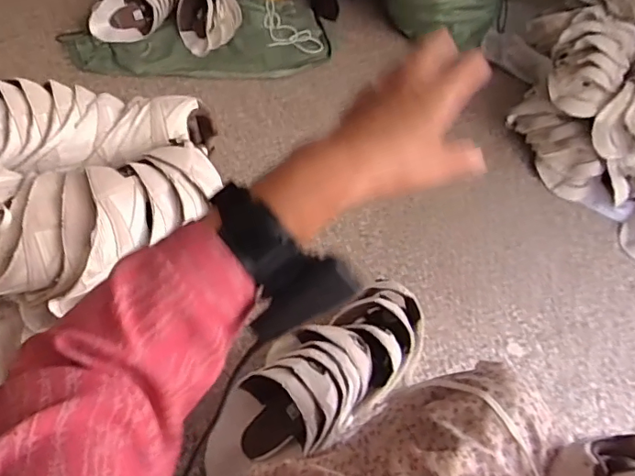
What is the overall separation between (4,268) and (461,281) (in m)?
0.986

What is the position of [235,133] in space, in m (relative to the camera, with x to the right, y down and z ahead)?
(-0.237, -0.295, 1.461)

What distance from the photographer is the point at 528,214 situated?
1.461 metres

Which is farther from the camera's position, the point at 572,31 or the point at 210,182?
the point at 572,31

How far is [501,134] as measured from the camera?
5.390 ft

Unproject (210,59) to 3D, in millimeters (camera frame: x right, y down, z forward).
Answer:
(-362, -597, 1719)

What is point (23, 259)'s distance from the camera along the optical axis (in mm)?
545

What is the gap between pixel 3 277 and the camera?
0.539 m

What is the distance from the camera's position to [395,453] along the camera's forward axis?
51.6 cm

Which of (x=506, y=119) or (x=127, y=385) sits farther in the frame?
(x=506, y=119)

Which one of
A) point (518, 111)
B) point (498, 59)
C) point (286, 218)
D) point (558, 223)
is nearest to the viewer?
point (286, 218)

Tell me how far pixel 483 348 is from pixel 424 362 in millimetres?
141

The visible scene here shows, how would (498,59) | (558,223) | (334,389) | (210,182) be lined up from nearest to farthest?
(210,182) → (334,389) → (558,223) → (498,59)

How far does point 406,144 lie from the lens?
1.035 ft

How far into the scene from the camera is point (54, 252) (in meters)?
0.558

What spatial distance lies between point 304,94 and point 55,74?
0.761 metres

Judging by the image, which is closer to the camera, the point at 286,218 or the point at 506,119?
the point at 286,218

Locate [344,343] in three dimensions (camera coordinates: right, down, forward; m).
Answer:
(0.044, 0.185, 0.920)

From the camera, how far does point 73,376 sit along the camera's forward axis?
25.4 cm

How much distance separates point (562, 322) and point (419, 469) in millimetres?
883

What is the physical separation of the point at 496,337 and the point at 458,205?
0.359 metres

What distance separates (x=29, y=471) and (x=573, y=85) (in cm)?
154.8

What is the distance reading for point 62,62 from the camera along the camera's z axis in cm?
153.8
